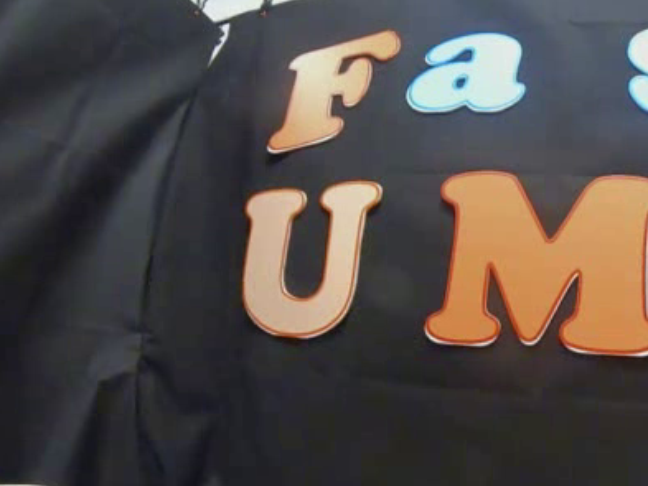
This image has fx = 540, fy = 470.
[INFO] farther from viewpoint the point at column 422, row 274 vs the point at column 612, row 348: The point at column 422, row 274.
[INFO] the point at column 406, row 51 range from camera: 111.3 centimeters.
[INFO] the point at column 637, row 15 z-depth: 89.8 centimeters.
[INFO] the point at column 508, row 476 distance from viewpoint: 70.5 centimeters.
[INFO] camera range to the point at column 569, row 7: 97.3 centimeters.
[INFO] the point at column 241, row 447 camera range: 102.7 centimeters.
